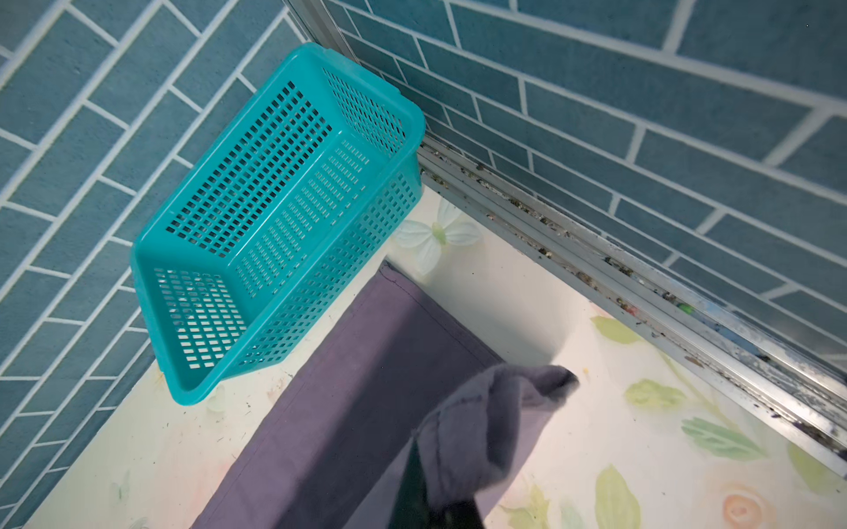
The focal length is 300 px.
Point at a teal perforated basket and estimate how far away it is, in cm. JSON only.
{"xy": [301, 190], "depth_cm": 45.7}
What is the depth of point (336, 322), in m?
0.374
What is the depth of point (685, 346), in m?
0.271
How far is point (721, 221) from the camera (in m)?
0.202
